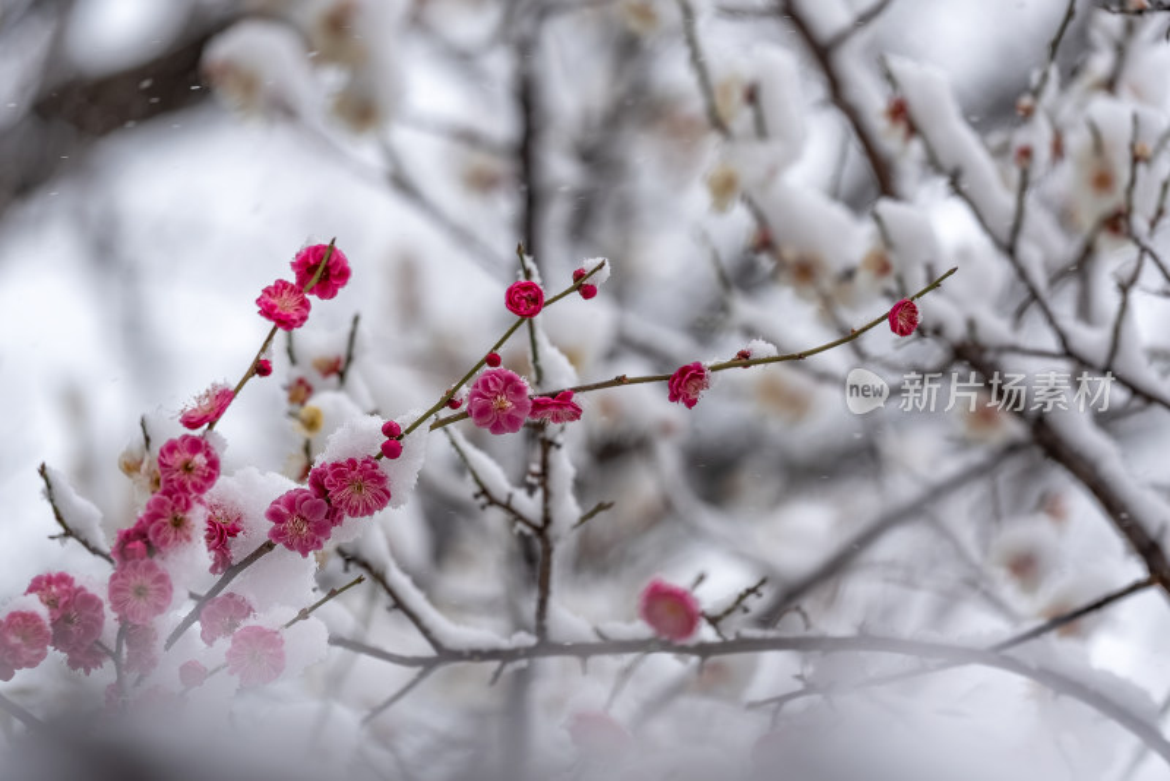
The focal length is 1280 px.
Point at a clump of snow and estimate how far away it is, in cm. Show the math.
Position in the image: (261, 69)
Edges: (209, 43), (313, 97)
Apparent size = √((313 − 209)² + (97 − 43)²) = 117 px
Physical size ≈ 5.7 cm
Depth = focal length × physical size / apparent size = 1280 × 5.7 / 117 = 62.4 cm
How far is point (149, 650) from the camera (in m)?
0.321
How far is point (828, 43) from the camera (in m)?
0.537
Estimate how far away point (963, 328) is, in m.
0.487
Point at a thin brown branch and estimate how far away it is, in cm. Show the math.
Position in the image: (882, 530)
Edges: (759, 615), (1020, 445)
Apparent size = √((1020 − 759)² + (615 − 445)²) = 311 px
Physical size ≈ 15.5 cm
Depth = focal length × physical size / apparent size = 1280 × 15.5 / 311 = 63.8 cm
